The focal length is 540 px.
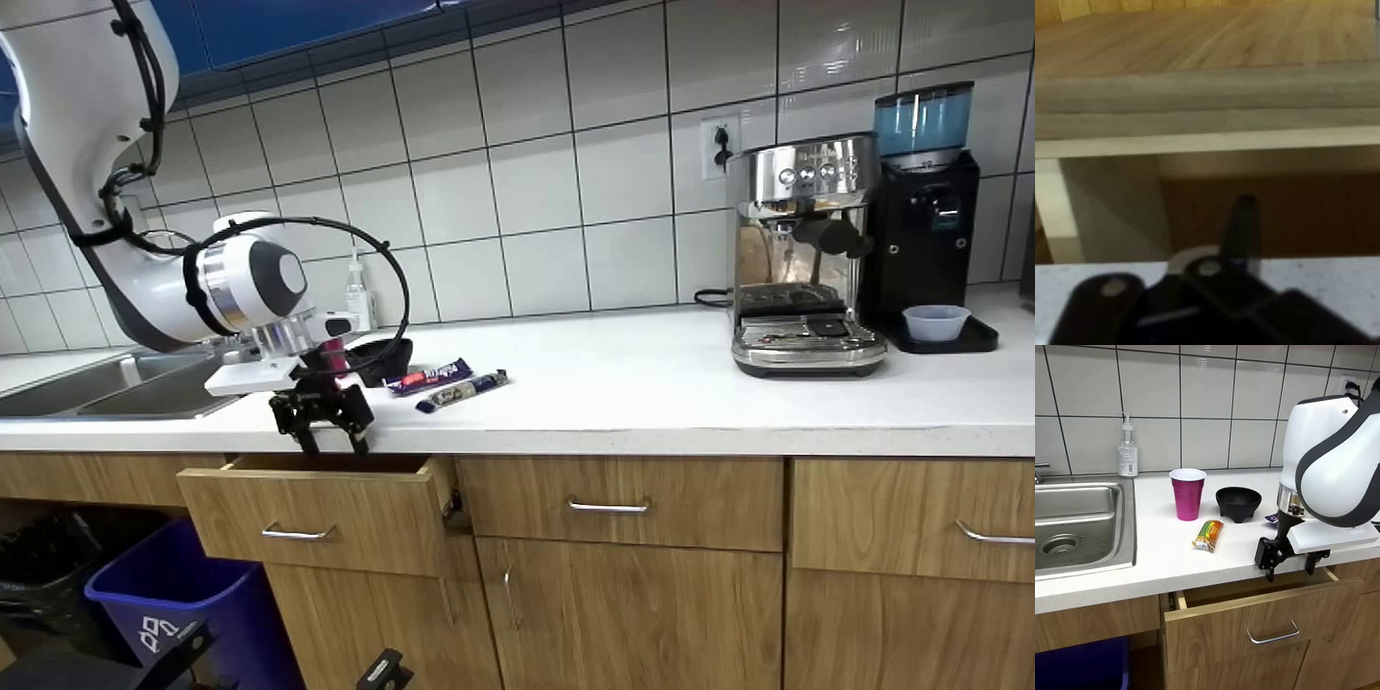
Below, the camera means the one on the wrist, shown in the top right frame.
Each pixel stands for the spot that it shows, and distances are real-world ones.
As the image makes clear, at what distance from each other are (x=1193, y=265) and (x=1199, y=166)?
178 millimetres

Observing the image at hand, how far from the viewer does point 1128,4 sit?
0.988m

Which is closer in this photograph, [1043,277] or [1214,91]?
[1214,91]

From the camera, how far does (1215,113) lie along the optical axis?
0.164 metres

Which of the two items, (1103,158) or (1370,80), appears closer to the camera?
(1370,80)

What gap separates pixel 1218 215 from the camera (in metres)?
0.303

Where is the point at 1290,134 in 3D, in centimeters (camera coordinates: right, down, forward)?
(2.6, -1.2, 16.5)

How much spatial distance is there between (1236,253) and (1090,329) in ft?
0.120

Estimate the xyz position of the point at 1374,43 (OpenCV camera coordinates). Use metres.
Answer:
(0.053, -0.042, 0.166)

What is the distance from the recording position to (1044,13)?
1032mm

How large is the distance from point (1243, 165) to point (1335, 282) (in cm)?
14.1

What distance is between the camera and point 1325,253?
298 millimetres

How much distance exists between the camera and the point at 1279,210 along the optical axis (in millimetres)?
294

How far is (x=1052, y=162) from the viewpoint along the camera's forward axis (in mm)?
205

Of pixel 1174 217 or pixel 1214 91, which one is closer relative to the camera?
pixel 1214 91

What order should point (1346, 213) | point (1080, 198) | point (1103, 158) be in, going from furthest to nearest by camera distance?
point (1346, 213) > point (1103, 158) > point (1080, 198)

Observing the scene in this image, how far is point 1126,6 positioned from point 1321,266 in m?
0.908

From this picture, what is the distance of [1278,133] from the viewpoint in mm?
166

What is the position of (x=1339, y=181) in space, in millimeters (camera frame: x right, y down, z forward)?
(69, 5, 278)

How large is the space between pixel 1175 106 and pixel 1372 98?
0.059 m

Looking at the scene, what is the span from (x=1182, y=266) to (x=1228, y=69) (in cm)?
6.3

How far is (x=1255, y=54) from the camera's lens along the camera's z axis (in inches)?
6.78

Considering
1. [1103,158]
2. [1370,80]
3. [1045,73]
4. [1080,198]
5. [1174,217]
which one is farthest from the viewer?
[1174,217]
